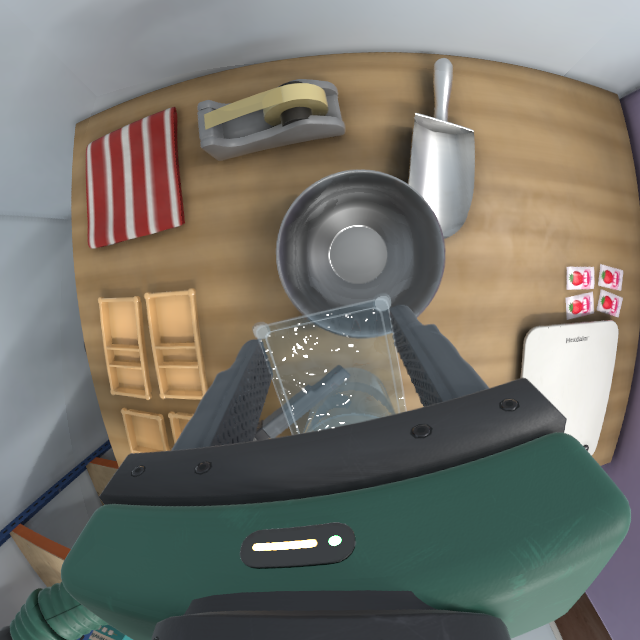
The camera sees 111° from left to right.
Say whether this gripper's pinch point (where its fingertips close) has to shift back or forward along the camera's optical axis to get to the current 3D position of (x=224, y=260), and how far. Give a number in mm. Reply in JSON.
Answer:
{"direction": "forward", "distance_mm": 180}

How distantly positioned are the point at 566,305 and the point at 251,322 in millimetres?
396

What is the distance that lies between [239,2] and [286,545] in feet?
1.241

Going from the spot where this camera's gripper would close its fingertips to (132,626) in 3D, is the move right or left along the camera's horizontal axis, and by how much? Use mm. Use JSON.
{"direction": "left", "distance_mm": 43}

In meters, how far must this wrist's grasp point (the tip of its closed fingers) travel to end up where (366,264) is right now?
0.183

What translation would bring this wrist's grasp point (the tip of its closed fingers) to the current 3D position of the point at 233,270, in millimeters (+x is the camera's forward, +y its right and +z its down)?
(181, -104, -69)

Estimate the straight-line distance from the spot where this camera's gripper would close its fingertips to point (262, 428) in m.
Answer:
0.155

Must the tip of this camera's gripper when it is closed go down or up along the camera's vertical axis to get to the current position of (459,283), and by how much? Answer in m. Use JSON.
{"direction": "up", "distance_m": 0.054}

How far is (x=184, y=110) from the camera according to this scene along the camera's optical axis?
33.4 cm

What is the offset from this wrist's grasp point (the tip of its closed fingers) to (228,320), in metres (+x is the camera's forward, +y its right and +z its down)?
(0.192, -0.112, -0.012)

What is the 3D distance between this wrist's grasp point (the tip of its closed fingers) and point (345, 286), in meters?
0.173

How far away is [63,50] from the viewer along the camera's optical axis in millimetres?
186

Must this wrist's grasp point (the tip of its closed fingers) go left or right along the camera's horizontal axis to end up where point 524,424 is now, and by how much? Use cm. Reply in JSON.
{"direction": "right", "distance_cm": 3.6}

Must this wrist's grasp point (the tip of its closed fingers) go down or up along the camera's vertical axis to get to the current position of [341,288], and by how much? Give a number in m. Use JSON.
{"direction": "up", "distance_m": 0.046}

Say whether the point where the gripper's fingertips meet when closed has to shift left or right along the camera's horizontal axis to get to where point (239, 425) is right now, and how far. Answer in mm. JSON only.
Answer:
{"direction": "left", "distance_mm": 36}

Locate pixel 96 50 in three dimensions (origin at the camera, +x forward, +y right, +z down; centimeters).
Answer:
(21.1, -24.0, -29.0)

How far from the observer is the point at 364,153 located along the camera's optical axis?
0.332 metres

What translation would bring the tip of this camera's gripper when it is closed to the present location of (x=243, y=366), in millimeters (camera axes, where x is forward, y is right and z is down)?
(-34, -41, 9)

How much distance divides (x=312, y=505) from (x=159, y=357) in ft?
1.278

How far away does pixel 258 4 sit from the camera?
0.690ft
